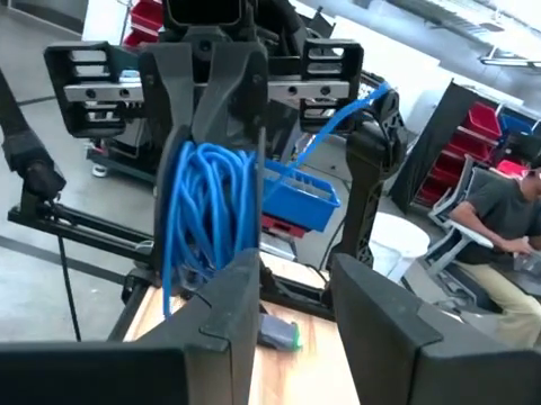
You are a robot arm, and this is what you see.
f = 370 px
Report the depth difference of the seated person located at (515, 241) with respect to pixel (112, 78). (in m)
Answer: 1.77
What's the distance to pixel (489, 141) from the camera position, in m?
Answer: 4.32
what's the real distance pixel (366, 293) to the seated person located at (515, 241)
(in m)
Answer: 2.33
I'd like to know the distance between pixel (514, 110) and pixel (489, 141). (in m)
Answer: 0.88
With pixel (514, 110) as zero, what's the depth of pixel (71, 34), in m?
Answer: 0.72
